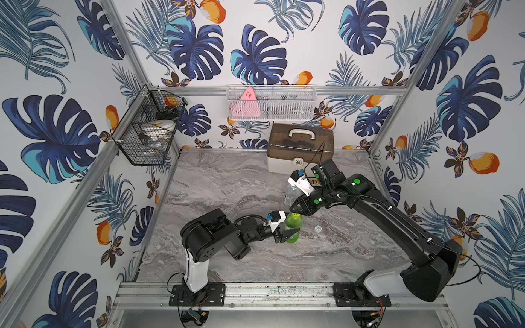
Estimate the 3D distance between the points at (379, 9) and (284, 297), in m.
1.096
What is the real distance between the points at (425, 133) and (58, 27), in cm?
129.0
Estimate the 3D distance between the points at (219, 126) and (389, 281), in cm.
100.7
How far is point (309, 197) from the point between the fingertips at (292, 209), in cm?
11.1
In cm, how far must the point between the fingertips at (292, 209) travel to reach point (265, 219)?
11.1
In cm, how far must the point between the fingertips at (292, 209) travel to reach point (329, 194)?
20.8
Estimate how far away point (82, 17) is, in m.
0.627
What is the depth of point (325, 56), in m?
0.858
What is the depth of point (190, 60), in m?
0.862
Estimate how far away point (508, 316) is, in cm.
54.9
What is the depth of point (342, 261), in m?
0.844
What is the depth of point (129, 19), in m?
0.752
